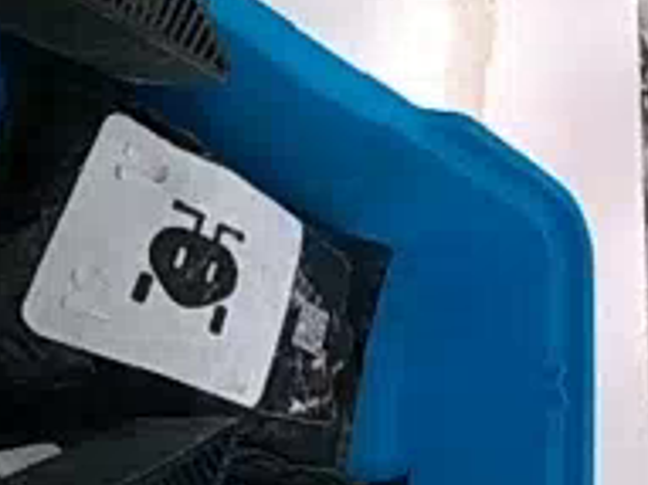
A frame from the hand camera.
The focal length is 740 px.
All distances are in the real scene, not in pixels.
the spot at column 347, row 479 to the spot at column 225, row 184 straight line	101mm
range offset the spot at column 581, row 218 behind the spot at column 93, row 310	85mm
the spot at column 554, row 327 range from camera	245mm
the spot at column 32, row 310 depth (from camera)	164mm
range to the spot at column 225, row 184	202mm
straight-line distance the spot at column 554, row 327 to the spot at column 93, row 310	147mm
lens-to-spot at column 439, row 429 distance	253mm
